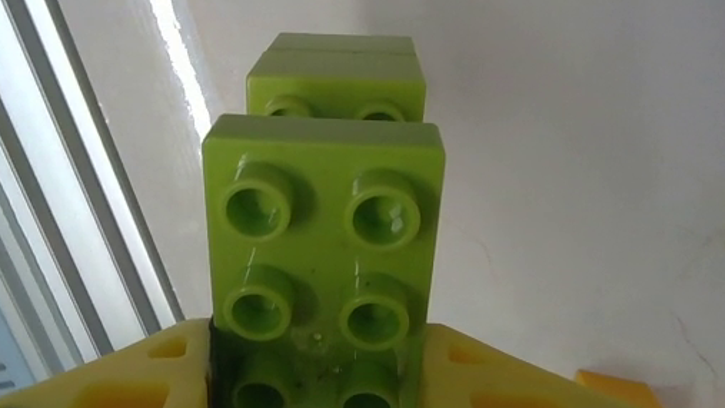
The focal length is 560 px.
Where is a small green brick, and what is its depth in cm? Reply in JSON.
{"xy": [322, 206], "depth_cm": 7.5}
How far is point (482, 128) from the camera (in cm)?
22.9
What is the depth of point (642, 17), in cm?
21.0
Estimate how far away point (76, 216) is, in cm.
26.4
